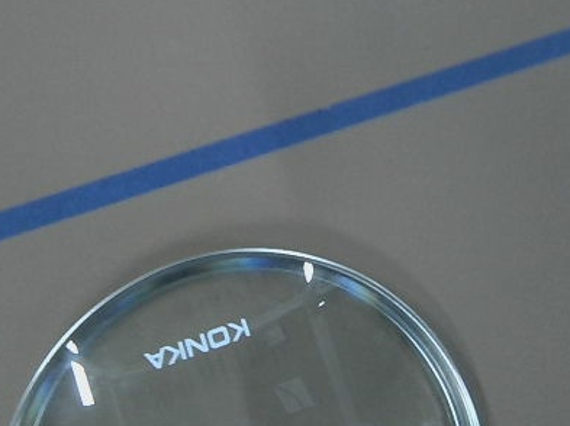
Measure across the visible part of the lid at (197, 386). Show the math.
True size ≈ 15.9 cm
Edges: (29, 386), (464, 386)
Size in pixels = 464 − 29 = 435 px
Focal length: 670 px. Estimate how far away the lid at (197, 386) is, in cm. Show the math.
Depth = focal length × true size / size in pixels = 670 × 15.9 / 435 = 24.5 cm
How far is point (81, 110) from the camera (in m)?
0.247
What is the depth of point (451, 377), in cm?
25.4
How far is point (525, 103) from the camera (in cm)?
27.0
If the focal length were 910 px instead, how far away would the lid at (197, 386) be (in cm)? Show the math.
Depth = focal length × true size / size in pixels = 910 × 15.9 / 435 = 33.3 cm
